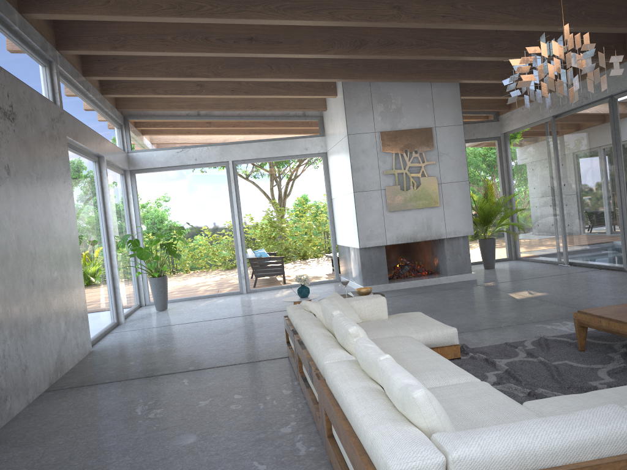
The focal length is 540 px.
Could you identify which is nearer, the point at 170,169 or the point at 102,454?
the point at 102,454

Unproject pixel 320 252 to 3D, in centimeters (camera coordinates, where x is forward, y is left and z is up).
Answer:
(1120, -15, -36)

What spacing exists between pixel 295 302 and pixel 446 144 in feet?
16.4

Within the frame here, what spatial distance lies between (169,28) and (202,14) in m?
1.29

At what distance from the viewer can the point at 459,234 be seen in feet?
30.7

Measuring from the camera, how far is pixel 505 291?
7843mm

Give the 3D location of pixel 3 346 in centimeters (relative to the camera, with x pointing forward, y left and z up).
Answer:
(435, 248, -89)

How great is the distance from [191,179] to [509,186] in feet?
22.0

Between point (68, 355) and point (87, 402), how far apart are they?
1506mm

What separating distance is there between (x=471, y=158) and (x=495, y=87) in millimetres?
2013

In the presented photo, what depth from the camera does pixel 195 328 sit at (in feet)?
24.7

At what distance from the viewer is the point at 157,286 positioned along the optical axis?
9581 millimetres

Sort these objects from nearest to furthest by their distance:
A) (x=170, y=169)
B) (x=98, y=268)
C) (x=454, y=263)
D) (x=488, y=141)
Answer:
(x=98, y=268) → (x=454, y=263) → (x=170, y=169) → (x=488, y=141)

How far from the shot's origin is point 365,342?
9.55ft

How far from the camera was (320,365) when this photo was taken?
317 cm

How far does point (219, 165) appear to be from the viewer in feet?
35.6

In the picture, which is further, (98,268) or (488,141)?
(488,141)

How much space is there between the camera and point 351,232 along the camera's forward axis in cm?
959

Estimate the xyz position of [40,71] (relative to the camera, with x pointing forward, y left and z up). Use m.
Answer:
(6.26, 3.15, 1.88)

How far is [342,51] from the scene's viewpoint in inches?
284

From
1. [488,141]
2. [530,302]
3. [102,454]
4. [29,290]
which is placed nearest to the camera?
[102,454]

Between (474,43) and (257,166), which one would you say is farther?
(257,166)

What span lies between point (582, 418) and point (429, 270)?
26.4 ft
